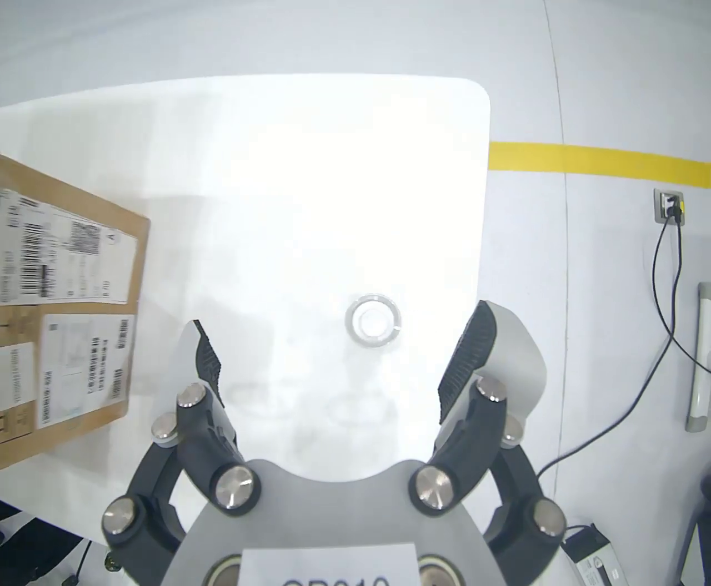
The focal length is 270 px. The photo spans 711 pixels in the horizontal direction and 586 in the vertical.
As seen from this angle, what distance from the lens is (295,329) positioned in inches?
11.01

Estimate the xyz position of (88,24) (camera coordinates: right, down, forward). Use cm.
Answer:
(-115.4, -119.0, 101.7)

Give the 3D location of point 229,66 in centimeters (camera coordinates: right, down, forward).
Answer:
(-43.5, -82.1, 93.9)

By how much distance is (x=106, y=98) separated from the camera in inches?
12.20

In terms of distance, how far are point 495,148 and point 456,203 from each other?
0.79 metres

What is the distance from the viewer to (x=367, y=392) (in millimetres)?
271

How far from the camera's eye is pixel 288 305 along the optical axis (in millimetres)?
281

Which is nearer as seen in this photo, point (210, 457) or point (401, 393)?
point (210, 457)

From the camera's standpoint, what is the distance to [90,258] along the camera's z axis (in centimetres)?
24.2

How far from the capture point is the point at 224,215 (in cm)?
29.0

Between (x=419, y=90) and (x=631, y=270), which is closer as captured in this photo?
(x=419, y=90)

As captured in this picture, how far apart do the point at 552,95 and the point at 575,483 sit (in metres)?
1.25

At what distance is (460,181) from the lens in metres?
0.27

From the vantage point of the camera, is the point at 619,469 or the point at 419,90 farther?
the point at 619,469

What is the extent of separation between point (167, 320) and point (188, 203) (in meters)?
0.13

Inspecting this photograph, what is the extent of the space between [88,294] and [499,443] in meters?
0.34

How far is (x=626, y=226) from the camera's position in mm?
805

